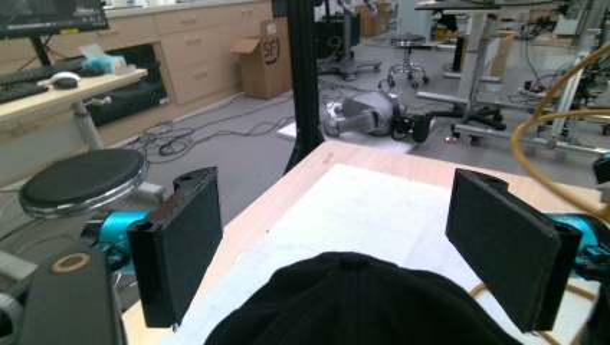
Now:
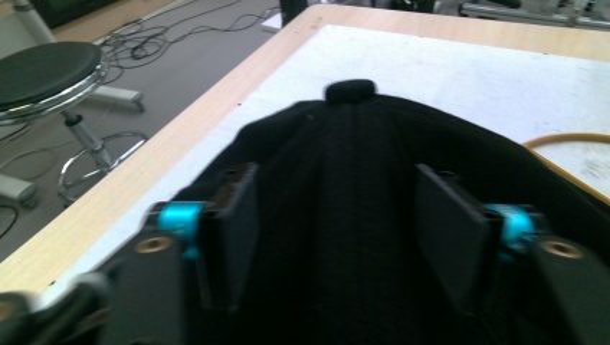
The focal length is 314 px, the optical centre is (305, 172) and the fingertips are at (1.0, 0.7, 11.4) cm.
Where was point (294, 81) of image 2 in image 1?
[310, 213]
